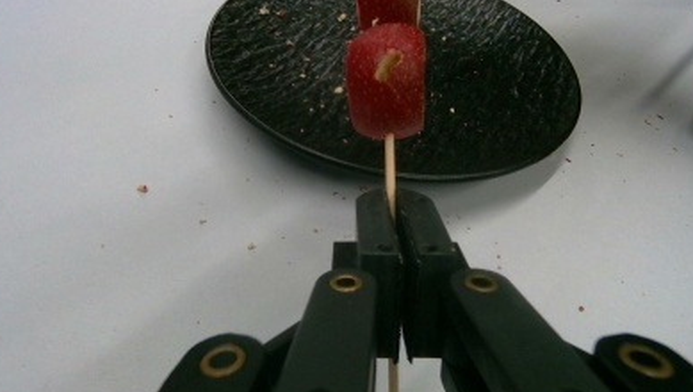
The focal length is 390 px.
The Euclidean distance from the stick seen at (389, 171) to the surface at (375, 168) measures 2.1 inches.
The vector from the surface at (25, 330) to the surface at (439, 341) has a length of 5.4 inches.
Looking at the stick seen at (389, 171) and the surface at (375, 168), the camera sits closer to the stick seen at (389, 171).
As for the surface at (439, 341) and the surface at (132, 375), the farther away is the surface at (132, 375).
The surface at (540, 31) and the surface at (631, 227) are 5.4 inches apart.
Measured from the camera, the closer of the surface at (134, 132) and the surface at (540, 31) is the surface at (134, 132).
